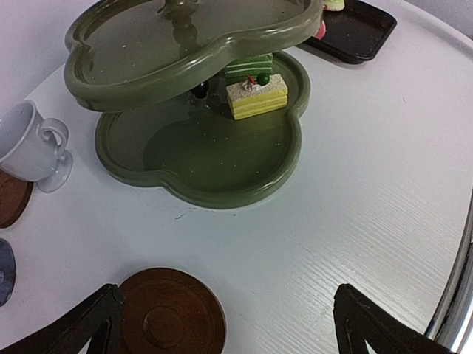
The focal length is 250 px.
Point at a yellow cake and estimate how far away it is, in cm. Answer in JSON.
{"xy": [258, 96], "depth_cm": 26.3}
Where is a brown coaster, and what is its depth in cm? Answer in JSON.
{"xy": [11, 200], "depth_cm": 25.9}
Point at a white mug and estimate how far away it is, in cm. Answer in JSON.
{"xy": [29, 141], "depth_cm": 19.9}
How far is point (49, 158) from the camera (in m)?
0.24
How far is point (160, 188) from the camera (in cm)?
25.7
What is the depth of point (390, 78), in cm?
31.0
